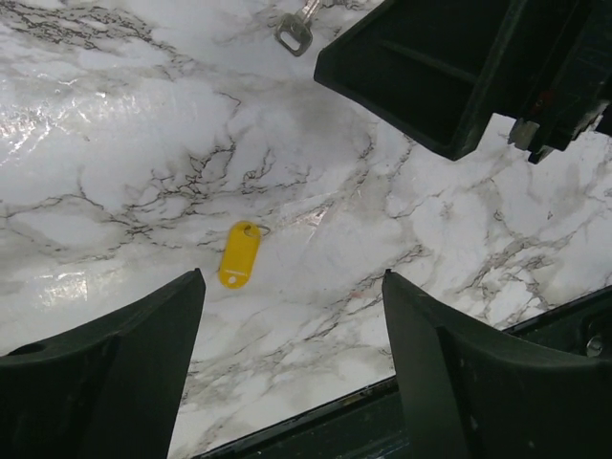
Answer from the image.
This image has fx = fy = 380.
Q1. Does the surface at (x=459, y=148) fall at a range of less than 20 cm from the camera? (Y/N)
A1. Y

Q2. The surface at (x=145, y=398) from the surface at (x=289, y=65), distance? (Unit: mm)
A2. 217 mm

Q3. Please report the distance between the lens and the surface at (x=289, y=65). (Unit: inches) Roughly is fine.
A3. 10 in

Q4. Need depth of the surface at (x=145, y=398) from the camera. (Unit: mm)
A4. 98 mm

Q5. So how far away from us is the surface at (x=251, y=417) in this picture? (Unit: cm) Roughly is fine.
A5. 30 cm

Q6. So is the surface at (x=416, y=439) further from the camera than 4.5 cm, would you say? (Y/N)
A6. Y

